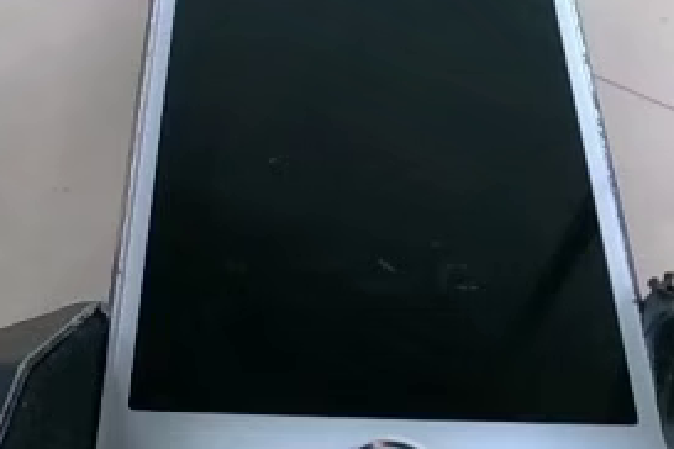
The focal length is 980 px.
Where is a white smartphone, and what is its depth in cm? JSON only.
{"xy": [376, 168], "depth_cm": 11.2}
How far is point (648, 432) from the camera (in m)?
0.09
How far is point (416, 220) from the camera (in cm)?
10.8
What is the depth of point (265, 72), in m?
0.12
